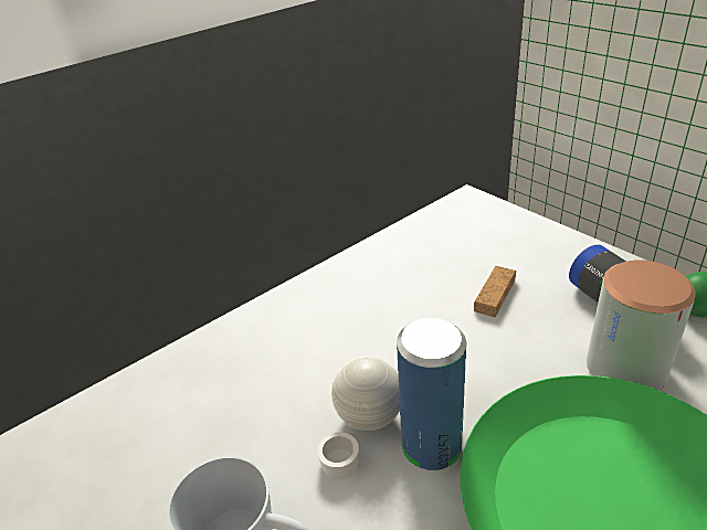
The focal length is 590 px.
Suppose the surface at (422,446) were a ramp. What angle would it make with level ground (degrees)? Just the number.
90
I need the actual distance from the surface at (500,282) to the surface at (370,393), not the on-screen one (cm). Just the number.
25.2
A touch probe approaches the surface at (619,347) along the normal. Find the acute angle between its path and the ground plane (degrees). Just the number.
0
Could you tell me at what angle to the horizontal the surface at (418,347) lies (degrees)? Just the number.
0
